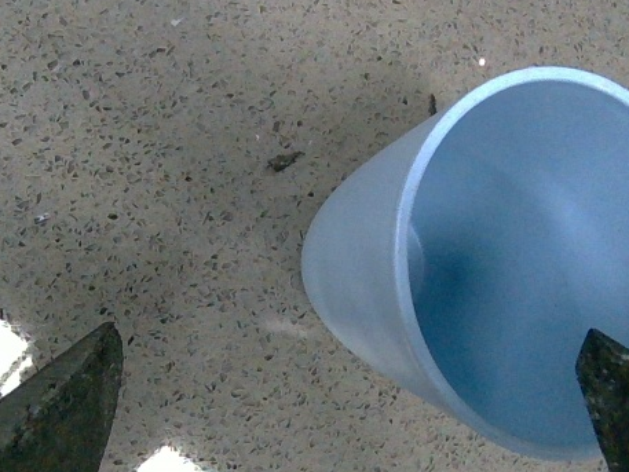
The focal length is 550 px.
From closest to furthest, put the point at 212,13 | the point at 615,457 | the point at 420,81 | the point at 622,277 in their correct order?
the point at 615,457 → the point at 622,277 → the point at 212,13 → the point at 420,81

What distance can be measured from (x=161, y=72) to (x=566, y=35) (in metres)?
0.18

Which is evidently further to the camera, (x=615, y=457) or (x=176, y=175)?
(x=176, y=175)

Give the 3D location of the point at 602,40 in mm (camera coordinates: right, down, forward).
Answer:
(132, -89, 256)

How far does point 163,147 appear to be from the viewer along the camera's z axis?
184 mm

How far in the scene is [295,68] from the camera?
20.3cm

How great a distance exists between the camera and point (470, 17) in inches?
9.13

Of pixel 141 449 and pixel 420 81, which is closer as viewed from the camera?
pixel 141 449

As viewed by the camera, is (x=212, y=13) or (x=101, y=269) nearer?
(x=101, y=269)

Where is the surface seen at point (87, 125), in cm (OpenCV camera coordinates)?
(-7.4, -3.6, 17.7)

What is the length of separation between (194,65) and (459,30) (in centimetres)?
11.1

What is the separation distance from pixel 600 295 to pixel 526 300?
0.03 metres

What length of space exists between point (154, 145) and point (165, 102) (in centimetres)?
1.5

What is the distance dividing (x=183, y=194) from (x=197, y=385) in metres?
0.06

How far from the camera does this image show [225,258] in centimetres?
18.8

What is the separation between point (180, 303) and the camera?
0.596 feet

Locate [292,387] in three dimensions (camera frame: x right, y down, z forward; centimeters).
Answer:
(-0.8, 5.3, 19.3)

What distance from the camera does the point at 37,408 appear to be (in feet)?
0.24

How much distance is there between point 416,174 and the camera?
9.9 centimetres

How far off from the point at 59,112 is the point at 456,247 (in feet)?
0.46

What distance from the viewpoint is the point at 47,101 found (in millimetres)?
173

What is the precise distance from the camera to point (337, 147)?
20.6 centimetres

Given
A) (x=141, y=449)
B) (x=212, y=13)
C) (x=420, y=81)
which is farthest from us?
(x=420, y=81)
